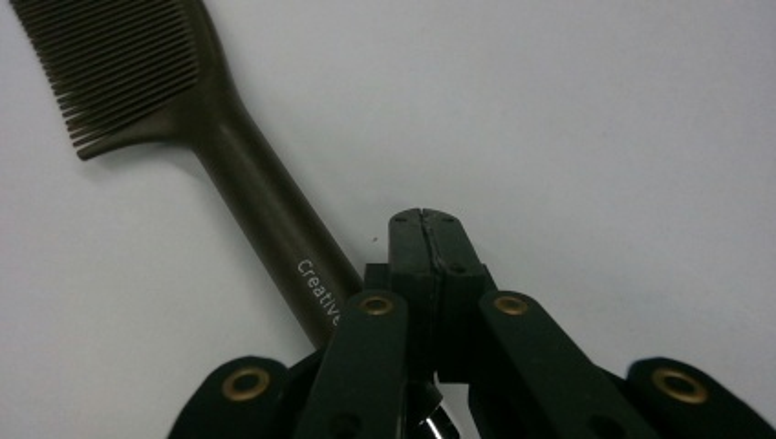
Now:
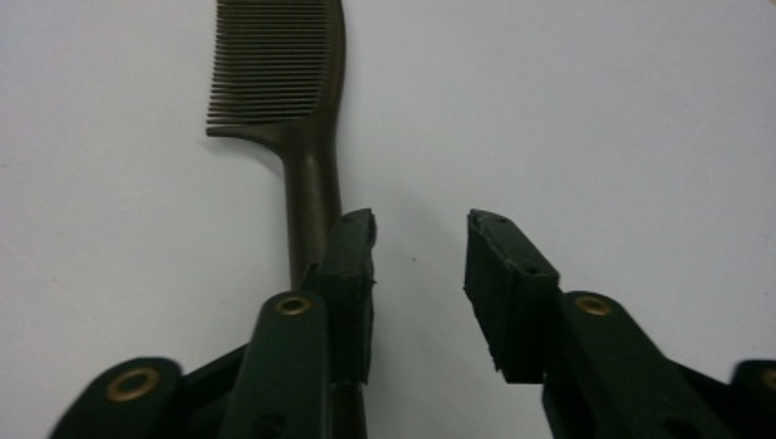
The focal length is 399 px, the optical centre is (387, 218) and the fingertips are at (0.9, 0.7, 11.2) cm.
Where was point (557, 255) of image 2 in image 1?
[554, 216]
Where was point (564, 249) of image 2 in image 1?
[563, 208]
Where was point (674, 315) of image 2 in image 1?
[704, 272]
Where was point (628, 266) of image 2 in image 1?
[641, 219]
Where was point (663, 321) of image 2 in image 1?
[692, 280]
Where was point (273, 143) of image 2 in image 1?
[167, 133]
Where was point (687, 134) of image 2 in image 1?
[689, 63]
